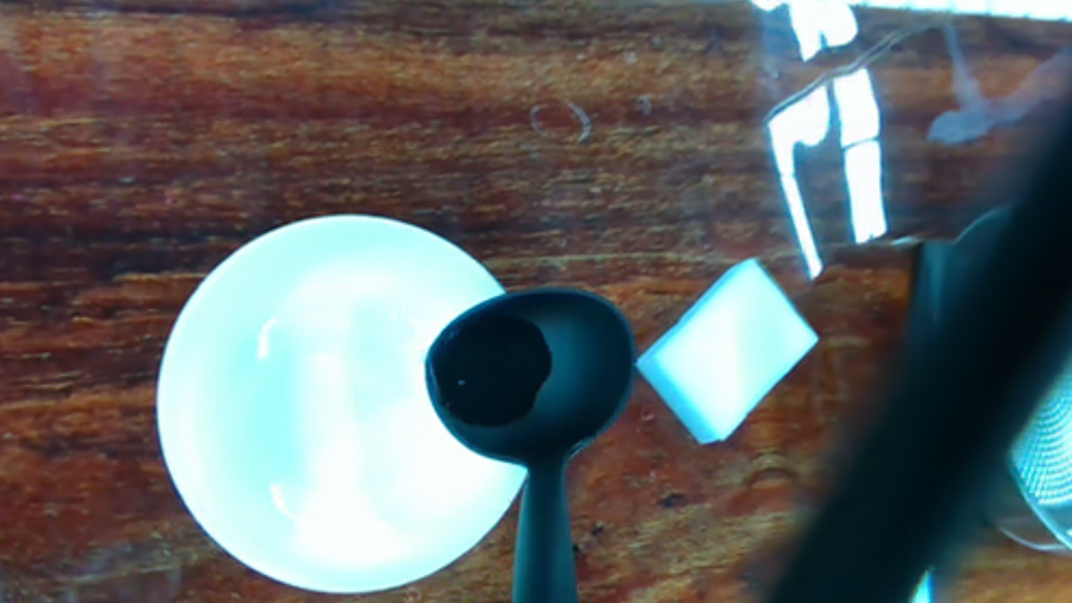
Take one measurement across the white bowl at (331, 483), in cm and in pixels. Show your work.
Physical span ≈ 17.9 cm
Edges: (311, 221), (359, 590)
Span in pixels = √((359 - 311)² + (590 - 221)²) = 372 px
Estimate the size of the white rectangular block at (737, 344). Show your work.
Physical span ≈ 10.6 cm
Edges: (672, 408), (785, 298)
Span in pixels = √((785 - 672)² + (408 - 298)²) = 158 px
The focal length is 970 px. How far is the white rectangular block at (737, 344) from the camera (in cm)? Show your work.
Distance from the camera = focal length × physical span / span in pixels = 970 × 10.6 / 158 = 65.1 cm
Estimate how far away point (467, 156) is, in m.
0.596
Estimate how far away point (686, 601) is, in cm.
61.7
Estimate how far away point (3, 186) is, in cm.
50.2
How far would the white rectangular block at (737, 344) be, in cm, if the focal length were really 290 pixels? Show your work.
Distance from the camera = focal length × physical span / span in pixels = 290 × 10.6 / 158 = 19.5 cm
